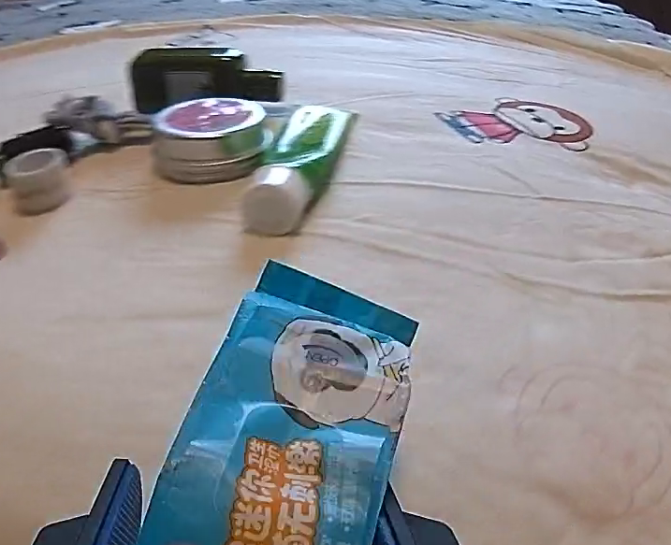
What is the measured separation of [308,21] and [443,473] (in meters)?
0.571

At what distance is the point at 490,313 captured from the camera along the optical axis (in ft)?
0.708

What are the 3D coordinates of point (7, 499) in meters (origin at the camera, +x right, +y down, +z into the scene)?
(-0.098, 0.068, 0.144)

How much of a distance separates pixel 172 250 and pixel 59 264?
5.4 cm

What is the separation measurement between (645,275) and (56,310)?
10.24 inches

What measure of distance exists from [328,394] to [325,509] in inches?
0.92

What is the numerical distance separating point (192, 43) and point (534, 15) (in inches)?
17.89

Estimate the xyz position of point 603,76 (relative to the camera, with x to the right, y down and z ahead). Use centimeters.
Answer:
(27.0, -19.7, 50.5)

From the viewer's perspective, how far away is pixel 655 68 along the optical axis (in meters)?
0.543

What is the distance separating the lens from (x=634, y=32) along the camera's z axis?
0.680 m

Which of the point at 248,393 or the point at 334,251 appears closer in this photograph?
the point at 248,393

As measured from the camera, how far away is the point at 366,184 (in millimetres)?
300

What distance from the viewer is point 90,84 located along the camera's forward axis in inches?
18.36

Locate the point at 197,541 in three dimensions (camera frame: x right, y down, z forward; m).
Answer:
(-0.022, 0.045, 0.087)

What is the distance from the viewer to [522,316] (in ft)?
0.706

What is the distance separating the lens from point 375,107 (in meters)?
0.398

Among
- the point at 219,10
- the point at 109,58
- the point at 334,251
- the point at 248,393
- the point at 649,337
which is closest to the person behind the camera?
the point at 248,393

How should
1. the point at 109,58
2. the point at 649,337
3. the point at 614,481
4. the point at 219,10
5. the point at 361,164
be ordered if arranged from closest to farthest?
the point at 614,481 < the point at 649,337 < the point at 361,164 < the point at 109,58 < the point at 219,10

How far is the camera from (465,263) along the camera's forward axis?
243mm

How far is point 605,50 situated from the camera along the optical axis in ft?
1.867

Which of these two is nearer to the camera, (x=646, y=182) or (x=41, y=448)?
(x=41, y=448)

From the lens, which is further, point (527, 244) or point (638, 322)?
point (527, 244)

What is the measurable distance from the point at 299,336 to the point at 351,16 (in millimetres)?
596
